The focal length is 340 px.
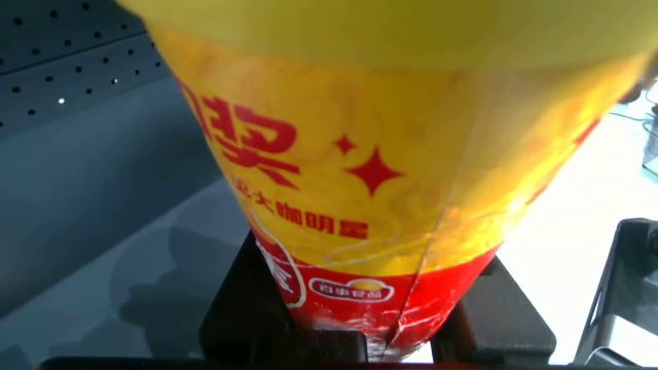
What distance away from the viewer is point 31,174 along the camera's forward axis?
0.845ft

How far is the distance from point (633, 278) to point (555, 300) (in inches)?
3.12

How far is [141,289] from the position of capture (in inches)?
8.98

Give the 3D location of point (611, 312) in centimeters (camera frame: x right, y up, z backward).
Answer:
(24.3, -10.7, -29.1)

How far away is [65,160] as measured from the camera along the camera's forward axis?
0.893 feet

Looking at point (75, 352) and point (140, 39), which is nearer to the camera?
point (75, 352)

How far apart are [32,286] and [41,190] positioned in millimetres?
77

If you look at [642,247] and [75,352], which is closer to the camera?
[75,352]

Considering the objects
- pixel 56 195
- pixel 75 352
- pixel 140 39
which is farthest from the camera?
pixel 140 39

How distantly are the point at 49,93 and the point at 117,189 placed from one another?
0.341 feet

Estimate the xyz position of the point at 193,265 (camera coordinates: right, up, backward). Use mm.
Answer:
(-98, -56, -247)

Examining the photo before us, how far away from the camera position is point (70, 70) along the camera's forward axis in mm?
285

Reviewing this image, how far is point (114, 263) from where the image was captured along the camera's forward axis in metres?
0.233

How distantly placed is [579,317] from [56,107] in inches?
19.45

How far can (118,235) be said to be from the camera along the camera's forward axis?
0.809ft

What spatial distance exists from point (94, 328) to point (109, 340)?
1.3 centimetres

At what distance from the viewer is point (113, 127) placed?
30.6 centimetres

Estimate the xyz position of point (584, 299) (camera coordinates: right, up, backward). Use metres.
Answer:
(0.236, -0.103, -0.313)

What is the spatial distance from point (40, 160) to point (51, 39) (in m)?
0.095

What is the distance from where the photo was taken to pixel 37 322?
201 millimetres

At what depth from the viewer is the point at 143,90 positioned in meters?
0.344

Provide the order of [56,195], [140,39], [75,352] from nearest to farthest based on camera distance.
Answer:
[75,352], [56,195], [140,39]

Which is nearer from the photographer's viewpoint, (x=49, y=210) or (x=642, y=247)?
(x=49, y=210)
